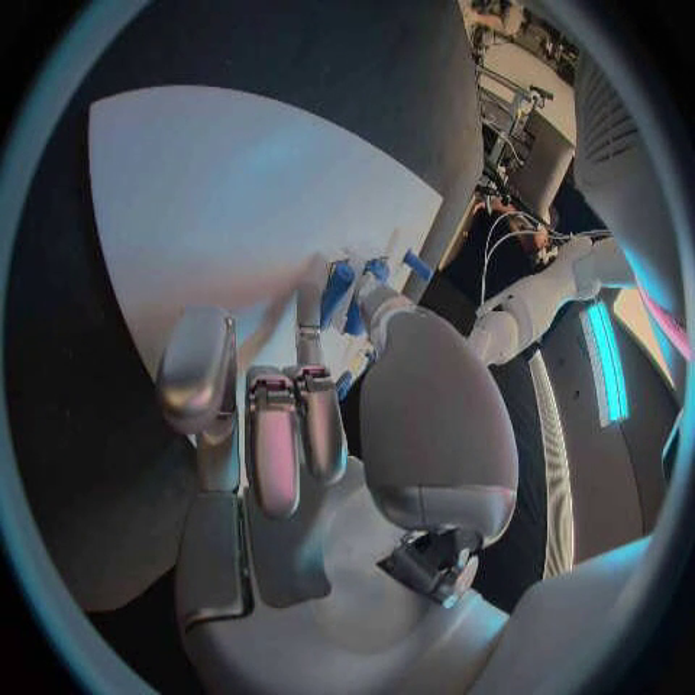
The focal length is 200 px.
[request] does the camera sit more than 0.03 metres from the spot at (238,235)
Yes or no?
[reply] Yes.
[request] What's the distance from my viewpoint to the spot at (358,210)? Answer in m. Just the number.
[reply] 0.134
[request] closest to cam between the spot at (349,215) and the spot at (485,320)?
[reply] spot at (349,215)
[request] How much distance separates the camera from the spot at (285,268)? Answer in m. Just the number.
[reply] 0.112
